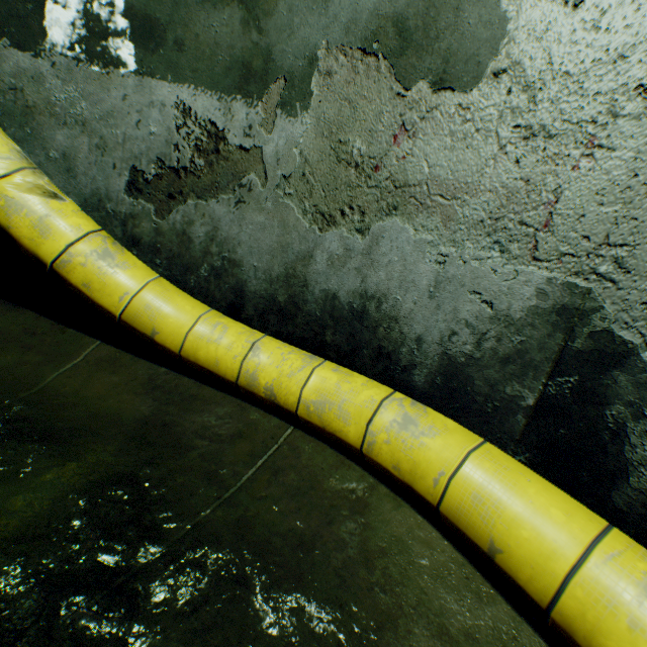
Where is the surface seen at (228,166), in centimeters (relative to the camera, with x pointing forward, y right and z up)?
(235, -69, 114)

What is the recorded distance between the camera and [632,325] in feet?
4.21

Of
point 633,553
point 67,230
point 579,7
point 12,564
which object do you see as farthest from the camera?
point 67,230

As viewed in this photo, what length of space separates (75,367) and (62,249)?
84 centimetres

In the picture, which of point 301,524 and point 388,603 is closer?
point 388,603

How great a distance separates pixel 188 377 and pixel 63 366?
0.85m

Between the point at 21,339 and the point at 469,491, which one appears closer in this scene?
the point at 469,491

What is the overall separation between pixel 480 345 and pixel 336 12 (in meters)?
2.13

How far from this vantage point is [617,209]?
1313 mm

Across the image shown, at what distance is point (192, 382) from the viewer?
7.57 ft

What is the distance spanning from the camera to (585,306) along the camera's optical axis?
1.39 meters

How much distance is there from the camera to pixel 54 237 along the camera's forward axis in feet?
6.28

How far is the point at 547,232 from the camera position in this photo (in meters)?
1.49

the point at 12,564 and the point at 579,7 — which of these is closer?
the point at 12,564

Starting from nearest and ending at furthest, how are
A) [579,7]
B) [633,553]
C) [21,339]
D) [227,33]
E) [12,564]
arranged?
[633,553], [12,564], [579,7], [227,33], [21,339]

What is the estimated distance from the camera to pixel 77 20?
2.20 meters

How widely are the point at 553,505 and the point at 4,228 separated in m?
3.05

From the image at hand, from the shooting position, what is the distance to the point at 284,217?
2316mm

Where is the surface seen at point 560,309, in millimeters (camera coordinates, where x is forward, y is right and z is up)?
(1451, 1063, 61)

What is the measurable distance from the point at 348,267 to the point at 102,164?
205cm

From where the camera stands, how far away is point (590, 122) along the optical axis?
4.50 ft

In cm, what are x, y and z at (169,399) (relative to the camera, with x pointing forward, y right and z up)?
(218, -104, -51)

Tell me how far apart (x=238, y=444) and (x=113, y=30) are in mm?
2908
